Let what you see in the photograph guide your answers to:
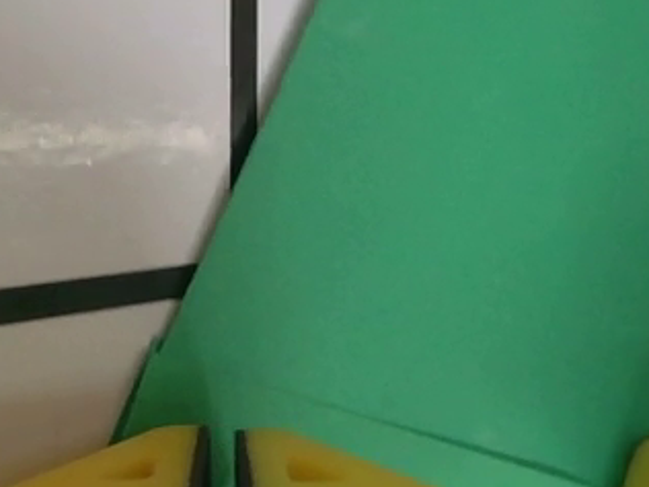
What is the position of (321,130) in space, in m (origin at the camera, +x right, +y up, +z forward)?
(-0.001, 0.014, 0.103)

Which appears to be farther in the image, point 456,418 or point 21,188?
point 456,418

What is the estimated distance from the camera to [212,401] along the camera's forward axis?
9.8 centimetres

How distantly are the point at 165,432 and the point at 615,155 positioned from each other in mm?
95

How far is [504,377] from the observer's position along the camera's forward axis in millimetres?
133

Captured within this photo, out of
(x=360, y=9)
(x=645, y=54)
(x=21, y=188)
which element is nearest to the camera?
(x=21, y=188)

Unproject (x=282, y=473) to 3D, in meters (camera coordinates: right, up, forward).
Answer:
(-0.004, -0.022, 0.081)

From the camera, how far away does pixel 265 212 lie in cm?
10.0

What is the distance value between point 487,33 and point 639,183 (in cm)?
4.9

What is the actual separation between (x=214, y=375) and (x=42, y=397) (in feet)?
0.069

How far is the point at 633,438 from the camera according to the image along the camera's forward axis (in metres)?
0.160

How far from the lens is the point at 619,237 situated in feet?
0.491

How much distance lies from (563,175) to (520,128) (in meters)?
0.014

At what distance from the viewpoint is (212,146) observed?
95 mm

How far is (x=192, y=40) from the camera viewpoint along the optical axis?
9.1 cm

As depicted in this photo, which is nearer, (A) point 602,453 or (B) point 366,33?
(B) point 366,33

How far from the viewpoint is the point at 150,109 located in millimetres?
89

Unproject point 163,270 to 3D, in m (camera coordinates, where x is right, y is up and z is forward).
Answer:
(-0.019, -0.003, 0.093)

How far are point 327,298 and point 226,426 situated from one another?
2.1 cm

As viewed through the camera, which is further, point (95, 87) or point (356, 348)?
point (356, 348)

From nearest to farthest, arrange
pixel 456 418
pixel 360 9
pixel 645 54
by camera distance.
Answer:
pixel 360 9 → pixel 456 418 → pixel 645 54

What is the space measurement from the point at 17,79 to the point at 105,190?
15mm

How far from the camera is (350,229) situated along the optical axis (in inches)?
4.26
